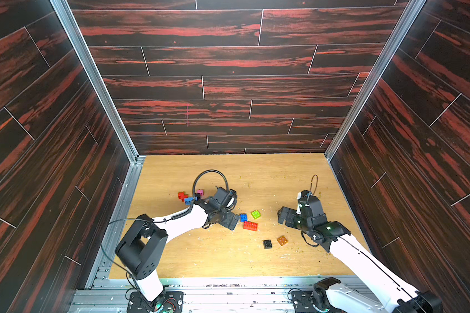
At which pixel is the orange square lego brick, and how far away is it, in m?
(281, 240), 0.890 m
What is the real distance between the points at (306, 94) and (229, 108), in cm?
36.2
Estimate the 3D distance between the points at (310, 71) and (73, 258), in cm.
120.3
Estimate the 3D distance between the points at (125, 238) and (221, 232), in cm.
51.3
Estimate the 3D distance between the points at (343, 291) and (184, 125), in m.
0.948
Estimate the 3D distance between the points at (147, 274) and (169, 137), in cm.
80.6
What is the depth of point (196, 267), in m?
0.839
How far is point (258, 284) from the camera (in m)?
0.818
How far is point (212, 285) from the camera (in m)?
0.817
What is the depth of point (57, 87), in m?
0.696
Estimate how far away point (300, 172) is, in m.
1.159
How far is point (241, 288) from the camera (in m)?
0.813
